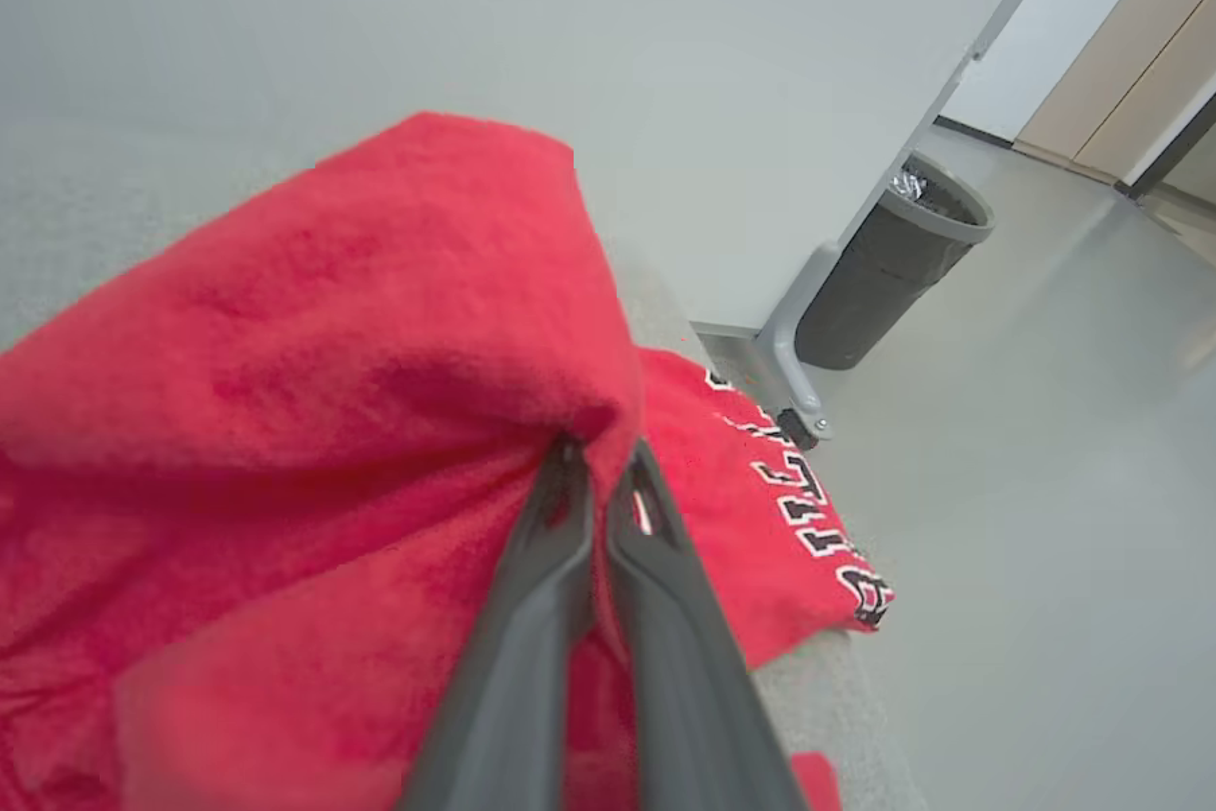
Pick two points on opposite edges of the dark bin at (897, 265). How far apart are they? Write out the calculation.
True size: about 35.7 cm
Endpoints: (824, 366), (960, 180)
Apparent size = sqrt((960 - 824)^2 + (366 - 180)^2) = 230 px
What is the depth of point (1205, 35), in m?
2.69
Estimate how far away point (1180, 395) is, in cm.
167.3
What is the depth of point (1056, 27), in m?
2.51
